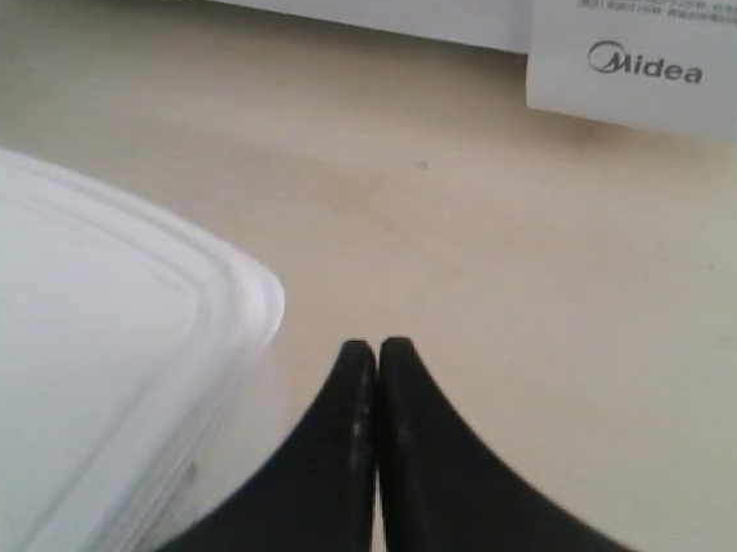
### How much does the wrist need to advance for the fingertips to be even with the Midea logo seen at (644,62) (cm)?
About 11.1 centimeters, forward only.

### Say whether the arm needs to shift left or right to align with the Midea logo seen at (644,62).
Confirmed: right.

